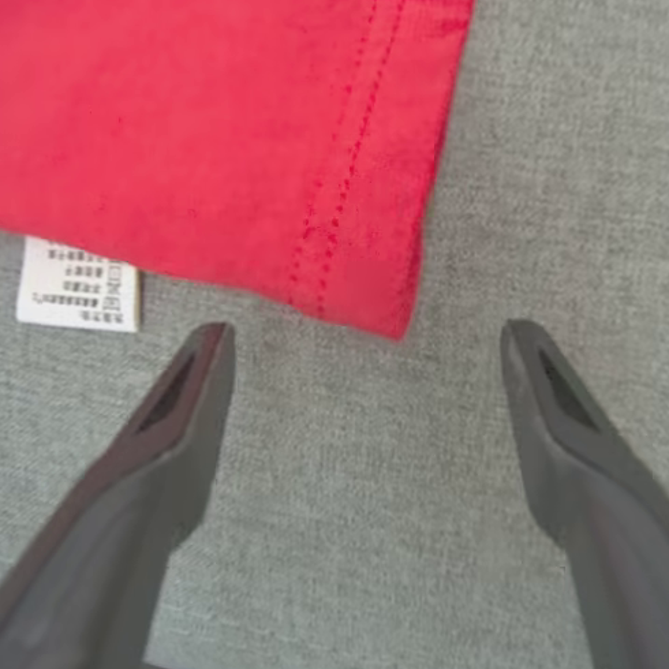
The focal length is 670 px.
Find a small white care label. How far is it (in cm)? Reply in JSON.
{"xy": [78, 287], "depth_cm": 12.2}
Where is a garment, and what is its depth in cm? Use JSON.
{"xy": [66, 14], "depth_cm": 12.4}
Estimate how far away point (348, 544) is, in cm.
11.5
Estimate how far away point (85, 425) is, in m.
0.12
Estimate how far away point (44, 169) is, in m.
0.12
